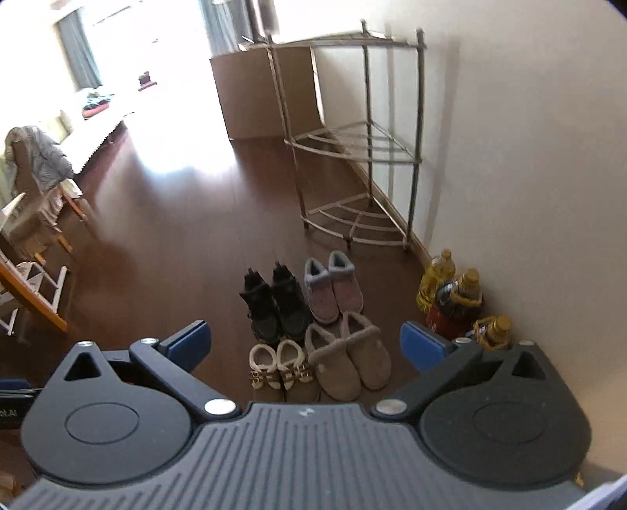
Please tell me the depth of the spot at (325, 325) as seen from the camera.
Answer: 41.4 inches
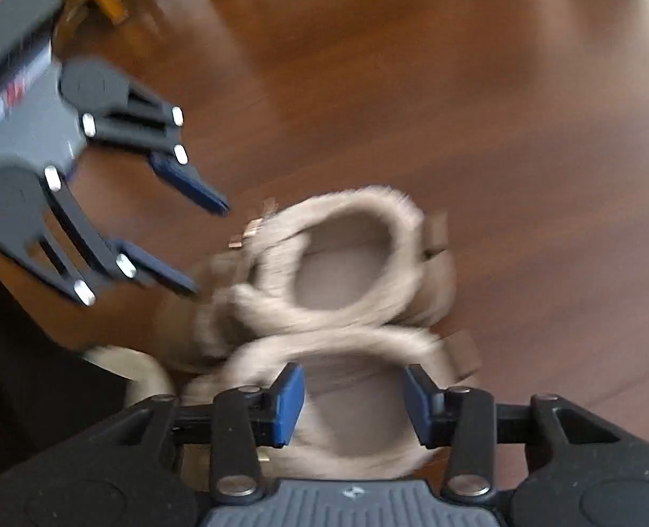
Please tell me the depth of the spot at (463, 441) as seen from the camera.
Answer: 2.7 inches
